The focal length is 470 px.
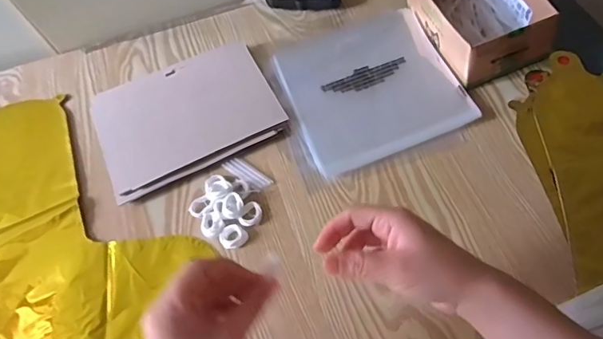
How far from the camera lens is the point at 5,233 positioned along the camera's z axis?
1.981 ft

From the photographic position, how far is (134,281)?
1.738 ft

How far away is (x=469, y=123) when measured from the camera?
55.0 centimetres

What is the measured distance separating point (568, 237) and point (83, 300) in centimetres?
51.2

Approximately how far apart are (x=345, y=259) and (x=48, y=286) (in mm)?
379

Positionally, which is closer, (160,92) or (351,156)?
(351,156)

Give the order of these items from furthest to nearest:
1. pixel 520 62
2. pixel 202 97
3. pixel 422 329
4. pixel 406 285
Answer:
pixel 202 97, pixel 520 62, pixel 422 329, pixel 406 285

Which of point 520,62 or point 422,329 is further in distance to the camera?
point 520,62

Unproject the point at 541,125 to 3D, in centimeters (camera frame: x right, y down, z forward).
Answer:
(29.1, -5.5, 53.1)

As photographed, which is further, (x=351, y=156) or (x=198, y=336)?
(x=351, y=156)

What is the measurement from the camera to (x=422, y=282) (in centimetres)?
30.6

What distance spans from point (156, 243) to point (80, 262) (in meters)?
0.085

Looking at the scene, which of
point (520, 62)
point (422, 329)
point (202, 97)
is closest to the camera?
point (422, 329)

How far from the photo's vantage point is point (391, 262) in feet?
1.005

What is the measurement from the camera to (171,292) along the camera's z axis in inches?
12.64

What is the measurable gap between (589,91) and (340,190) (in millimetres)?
338

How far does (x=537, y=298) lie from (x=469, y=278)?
57 millimetres

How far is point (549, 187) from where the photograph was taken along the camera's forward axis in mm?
481

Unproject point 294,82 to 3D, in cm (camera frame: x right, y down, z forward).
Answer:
(-0.5, -11.3, 63.4)

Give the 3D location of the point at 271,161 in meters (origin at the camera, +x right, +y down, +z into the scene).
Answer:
(-0.032, -0.009, 0.588)

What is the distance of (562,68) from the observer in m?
0.560

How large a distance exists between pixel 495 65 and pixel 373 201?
0.233 m

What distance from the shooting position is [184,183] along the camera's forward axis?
0.596 meters
